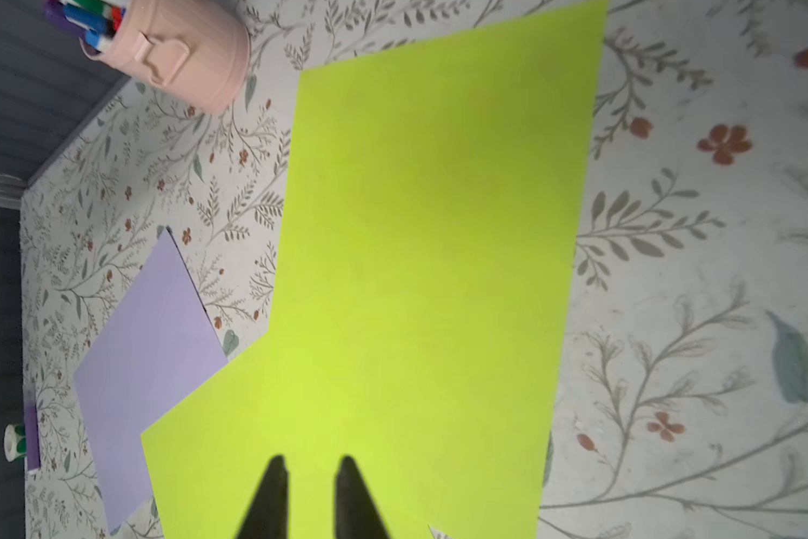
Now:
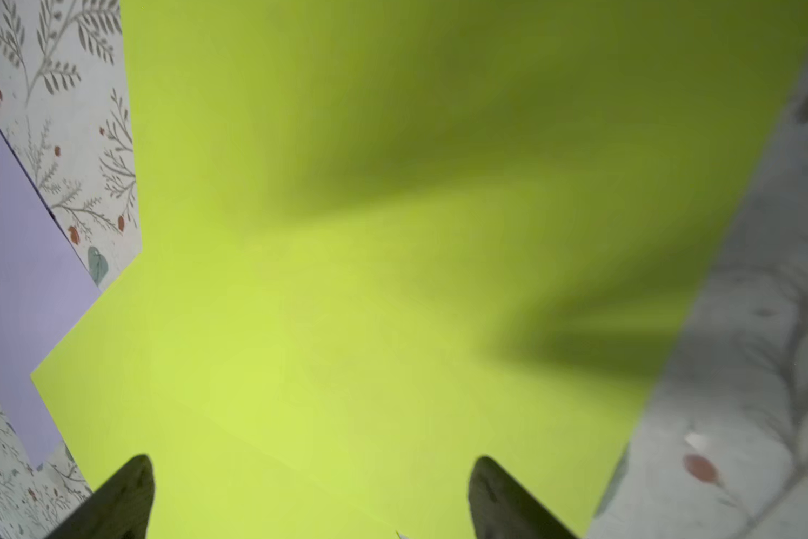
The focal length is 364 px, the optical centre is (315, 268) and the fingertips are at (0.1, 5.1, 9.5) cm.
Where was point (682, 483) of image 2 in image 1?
[580, 453]
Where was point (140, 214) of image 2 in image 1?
[271, 309]
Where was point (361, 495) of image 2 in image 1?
[404, 499]
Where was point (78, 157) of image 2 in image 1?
[235, 275]
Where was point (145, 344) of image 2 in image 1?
[254, 398]
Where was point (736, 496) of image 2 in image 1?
[605, 457]
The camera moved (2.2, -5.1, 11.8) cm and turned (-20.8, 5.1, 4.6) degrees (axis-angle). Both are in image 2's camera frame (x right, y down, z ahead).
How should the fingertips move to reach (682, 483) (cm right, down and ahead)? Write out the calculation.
In image 1: (580, 453)
Lens distortion: small
Corrected for the turn = (580, 453) rotated by (20.8, -5.1, -4.6) degrees = (519, 285)
Disparity in y = 285 - 483 = -198 px
Pixels from centre = 285 - 268 = 17 px
Depth = (focal length · move down - pixels from centre · move ahead) / disparity = (364 · (-5.1) - 17 · 11.8) / (-198) = (-1856.4 - 200.6) / (-198) = -2057 / (-198) = 10.4 cm
Right of the camera ≈ 10.5 cm
Down from the camera ≈ 5.8 cm
From the fingertips = (right, down, depth) - fingertips = (10.5, 5.8, 10.4) - (0.1, 5.1, 9.5) = (10.4, 0.7, 0.9) cm
Is that point where the fingertips would close? no
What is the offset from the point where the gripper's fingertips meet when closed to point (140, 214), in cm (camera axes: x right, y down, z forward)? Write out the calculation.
In image 1: (271, 309)
Lens distortion: small
Corrected for the turn = (271, 309) rotated by (20.8, -5.1, -4.6) degrees = (234, 179)
Disparity in x = 234 - 140 = 94 px
Pixels from centre = 234 - 315 = -81 px
Depth = (focal length · move right - pixels from centre · move ahead) / disparity = (364 · 2.2 - (-81) · 11.8) / 94 = (800.8 - (-955.8)) / 94 = 1756.6 / 94 = 18.7 cm
Right of the camera ≈ -9.0 cm
Down from the camera ≈ -2.6 cm
From the fingertips = (right, down, depth) - fingertips = (-9.0, -2.6, 18.7) - (0.1, 5.1, 9.5) = (-9.1, -7.7, 9.2) cm
Is that point where the fingertips would close? no
